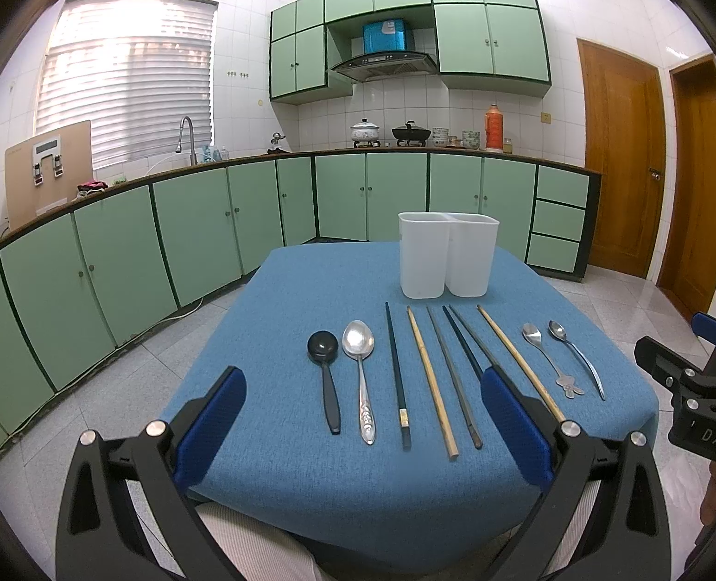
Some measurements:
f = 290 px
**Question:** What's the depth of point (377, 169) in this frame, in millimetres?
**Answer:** 1930 millimetres

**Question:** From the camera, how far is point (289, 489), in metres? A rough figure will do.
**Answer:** 0.17 metres

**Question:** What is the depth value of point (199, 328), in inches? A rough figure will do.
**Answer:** 51 inches

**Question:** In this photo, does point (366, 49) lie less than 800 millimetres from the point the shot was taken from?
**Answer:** no

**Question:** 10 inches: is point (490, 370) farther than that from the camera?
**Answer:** no

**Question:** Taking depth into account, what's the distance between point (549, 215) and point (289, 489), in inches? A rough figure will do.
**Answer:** 77 inches

